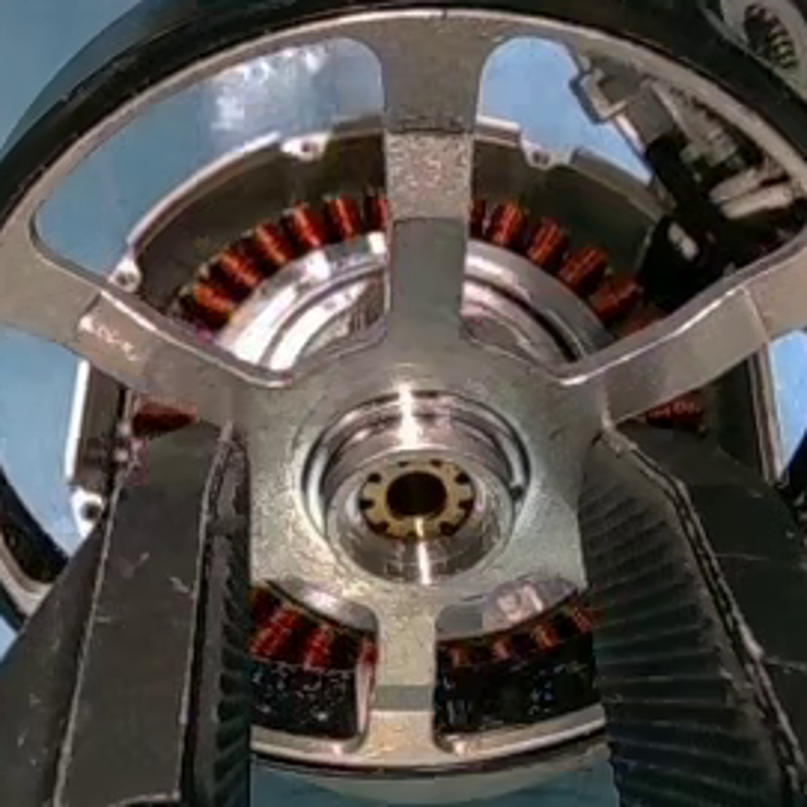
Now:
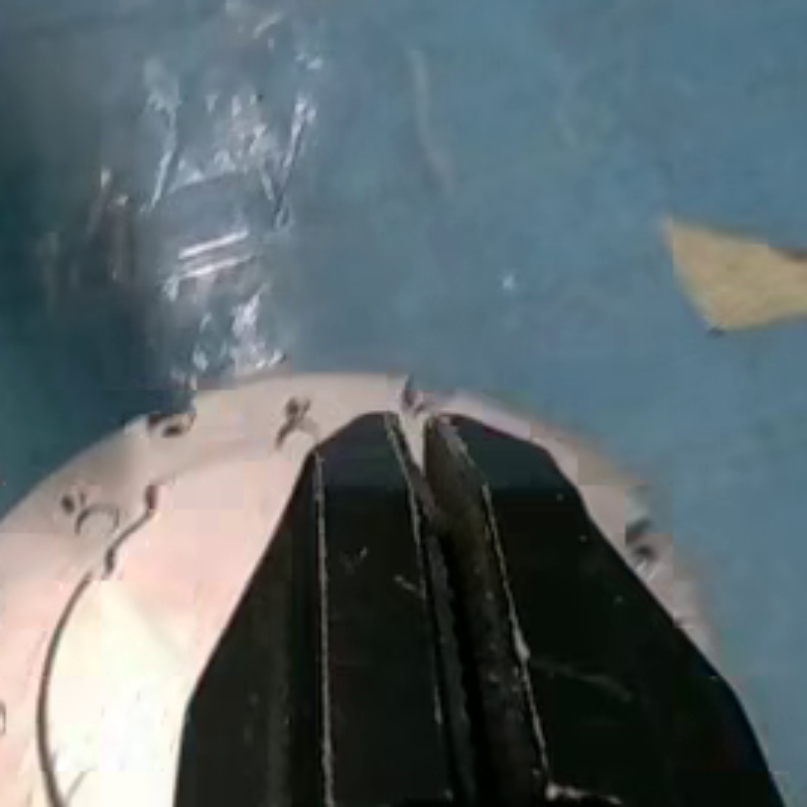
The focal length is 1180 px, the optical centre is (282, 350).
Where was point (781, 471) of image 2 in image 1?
out of view
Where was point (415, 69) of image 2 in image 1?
out of view
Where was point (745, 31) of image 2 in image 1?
out of view
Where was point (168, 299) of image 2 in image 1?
out of view
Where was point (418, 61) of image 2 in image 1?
out of view
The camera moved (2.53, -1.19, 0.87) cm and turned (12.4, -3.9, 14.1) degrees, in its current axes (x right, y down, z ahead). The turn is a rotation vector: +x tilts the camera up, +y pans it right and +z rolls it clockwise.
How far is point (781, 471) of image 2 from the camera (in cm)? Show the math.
In image 1: out of view, so can't triangulate
Estimated depth ≈ 18.3 cm
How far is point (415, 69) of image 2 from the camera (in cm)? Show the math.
In image 1: out of view, so can't triangulate
Estimated depth ≈ 26.0 cm
